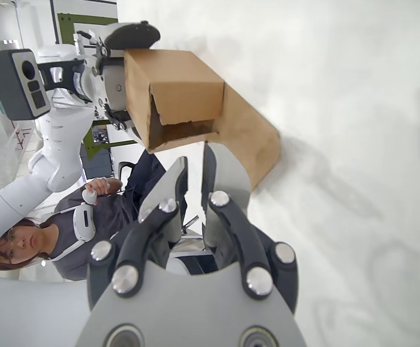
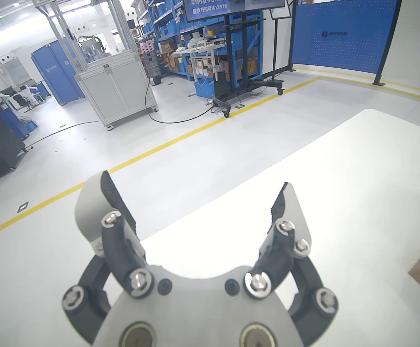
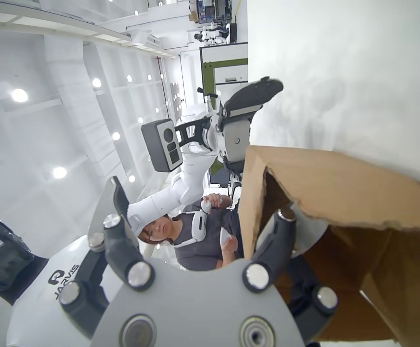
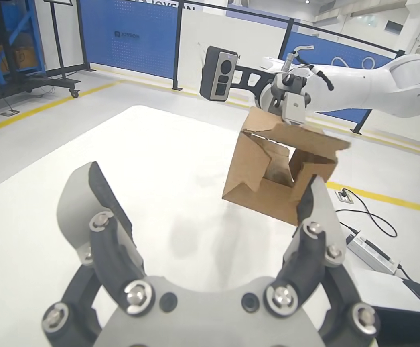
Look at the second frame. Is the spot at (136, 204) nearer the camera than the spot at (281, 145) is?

Yes.

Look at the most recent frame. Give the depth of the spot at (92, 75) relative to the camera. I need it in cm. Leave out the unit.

292.5

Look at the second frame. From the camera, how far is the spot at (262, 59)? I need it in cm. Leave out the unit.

267.9

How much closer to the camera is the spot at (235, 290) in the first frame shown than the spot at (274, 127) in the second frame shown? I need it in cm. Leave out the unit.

165.1

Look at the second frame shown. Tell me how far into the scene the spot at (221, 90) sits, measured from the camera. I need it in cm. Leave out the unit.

220.9

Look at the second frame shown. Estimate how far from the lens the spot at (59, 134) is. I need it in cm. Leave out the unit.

290.3

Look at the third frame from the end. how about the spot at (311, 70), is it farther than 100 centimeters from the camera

Yes.

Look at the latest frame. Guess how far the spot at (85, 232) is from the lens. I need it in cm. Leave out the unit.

8.3

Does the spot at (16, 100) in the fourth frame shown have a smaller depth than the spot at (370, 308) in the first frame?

No.

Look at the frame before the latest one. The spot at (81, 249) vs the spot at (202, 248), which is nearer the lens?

spot at (81, 249)

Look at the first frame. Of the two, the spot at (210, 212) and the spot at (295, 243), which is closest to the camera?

spot at (210, 212)

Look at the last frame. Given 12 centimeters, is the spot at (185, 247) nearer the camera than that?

No.

